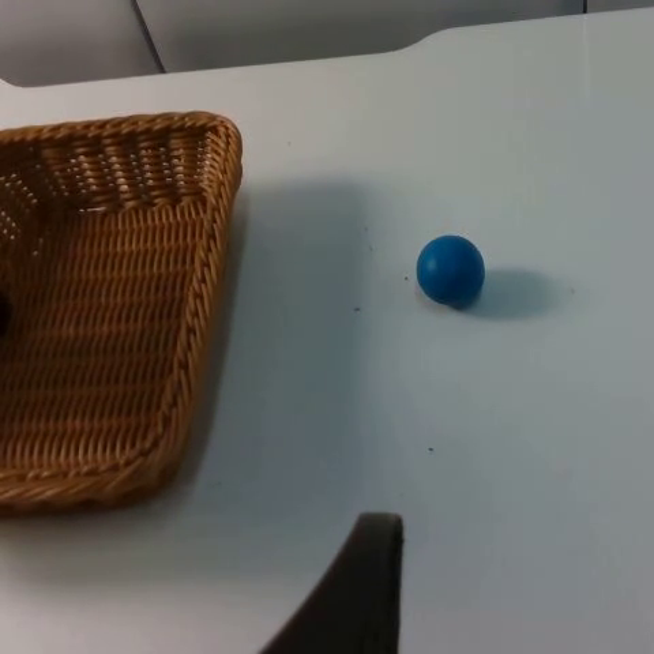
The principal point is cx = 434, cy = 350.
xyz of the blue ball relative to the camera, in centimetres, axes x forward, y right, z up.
(49.0, 0.9, 5.4)

